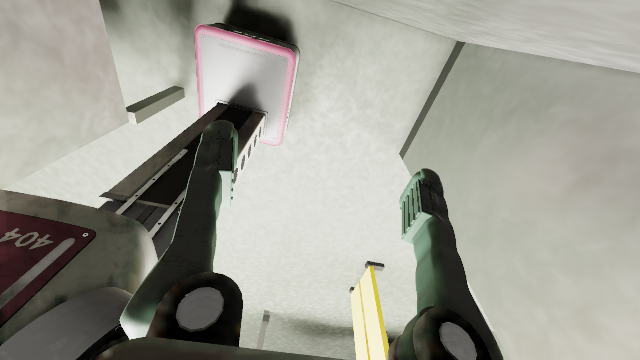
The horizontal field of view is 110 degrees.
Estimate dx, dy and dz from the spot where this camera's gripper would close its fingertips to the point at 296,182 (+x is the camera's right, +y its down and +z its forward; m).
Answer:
(-0.160, 0.025, 1.381)

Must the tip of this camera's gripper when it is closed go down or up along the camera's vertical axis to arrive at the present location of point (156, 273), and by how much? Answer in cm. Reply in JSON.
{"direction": "down", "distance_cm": 3.2}

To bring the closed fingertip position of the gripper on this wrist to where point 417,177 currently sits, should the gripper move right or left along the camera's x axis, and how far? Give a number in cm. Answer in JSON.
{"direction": "right", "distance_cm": 5.2}

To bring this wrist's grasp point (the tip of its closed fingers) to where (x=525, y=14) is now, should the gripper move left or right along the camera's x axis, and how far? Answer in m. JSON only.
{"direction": "right", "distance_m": 0.240}

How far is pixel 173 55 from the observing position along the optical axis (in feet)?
3.577

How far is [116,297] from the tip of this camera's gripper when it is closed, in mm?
216

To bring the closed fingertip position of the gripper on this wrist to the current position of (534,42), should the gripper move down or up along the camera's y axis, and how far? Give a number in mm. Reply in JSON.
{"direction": "up", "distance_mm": 257}

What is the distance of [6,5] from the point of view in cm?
47.9

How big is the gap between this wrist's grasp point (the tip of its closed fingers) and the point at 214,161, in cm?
6.2

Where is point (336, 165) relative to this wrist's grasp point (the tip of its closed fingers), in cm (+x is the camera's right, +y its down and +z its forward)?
(10.1, -8.3, 129.7)

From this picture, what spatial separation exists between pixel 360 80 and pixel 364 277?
161.8 centimetres

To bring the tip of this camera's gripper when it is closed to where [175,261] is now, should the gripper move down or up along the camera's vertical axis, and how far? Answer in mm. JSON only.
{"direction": "down", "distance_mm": 30}

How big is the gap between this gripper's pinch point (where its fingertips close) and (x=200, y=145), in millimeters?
67

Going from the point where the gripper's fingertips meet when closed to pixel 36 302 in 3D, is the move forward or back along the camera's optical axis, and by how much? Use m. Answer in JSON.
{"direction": "forward", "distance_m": 0.043}

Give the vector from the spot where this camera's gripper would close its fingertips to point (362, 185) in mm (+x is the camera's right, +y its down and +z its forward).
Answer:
(281, 45, 1384)

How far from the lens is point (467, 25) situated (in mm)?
485

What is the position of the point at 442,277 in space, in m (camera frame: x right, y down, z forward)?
(0.043, 0.034, 0.079)

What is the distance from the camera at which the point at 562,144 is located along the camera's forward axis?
53.3cm

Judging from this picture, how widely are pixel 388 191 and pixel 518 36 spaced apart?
1.174m

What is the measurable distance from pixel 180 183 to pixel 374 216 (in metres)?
1.383
